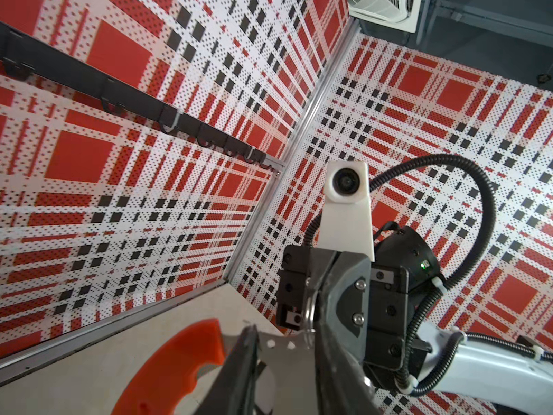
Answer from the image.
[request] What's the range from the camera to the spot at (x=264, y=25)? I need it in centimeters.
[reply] around 47.8 cm
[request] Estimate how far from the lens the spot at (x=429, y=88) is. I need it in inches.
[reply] around 25.9 in
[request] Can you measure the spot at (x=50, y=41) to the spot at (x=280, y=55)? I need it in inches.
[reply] around 16.9 in
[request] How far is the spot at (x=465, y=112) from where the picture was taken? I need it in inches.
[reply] around 24.4 in
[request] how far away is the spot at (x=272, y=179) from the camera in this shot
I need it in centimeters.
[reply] around 84.5 cm
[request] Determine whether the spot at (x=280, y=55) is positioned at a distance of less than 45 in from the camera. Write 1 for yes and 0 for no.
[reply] 1
